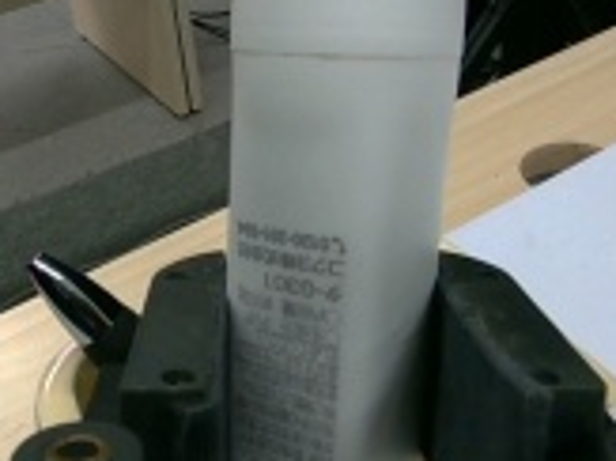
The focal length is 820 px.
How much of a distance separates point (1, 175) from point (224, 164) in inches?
17.99

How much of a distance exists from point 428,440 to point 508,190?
0.31 metres

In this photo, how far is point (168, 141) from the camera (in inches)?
66.83

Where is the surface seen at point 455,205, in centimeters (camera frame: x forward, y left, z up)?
(38.4, -6.7, 1.1)

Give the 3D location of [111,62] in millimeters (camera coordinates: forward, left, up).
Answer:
(1982, 479, 406)

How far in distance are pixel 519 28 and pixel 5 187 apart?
3.296 feet

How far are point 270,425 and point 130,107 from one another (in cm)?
178.3

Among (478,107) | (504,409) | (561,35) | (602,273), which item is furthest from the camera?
(561,35)

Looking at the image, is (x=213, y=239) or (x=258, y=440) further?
(x=213, y=239)

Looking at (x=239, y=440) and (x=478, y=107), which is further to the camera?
(x=478, y=107)

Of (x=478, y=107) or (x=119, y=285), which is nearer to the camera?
(x=119, y=285)

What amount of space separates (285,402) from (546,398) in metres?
0.03

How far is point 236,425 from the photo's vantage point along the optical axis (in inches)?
3.72

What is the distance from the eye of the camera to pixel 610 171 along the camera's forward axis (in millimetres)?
363

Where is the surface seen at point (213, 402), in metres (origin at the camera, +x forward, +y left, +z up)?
(0.074, 0.009, -0.016)

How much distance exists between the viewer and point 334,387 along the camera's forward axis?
0.09m

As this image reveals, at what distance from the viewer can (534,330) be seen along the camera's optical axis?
0.09 metres

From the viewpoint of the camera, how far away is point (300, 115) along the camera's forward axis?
8.4cm

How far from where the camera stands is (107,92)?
1.88 metres

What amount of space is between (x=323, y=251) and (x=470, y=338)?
18 mm

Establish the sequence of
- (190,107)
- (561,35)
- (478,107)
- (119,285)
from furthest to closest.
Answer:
(190,107), (561,35), (478,107), (119,285)

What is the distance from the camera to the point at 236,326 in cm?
9.3

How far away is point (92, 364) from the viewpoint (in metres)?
0.14
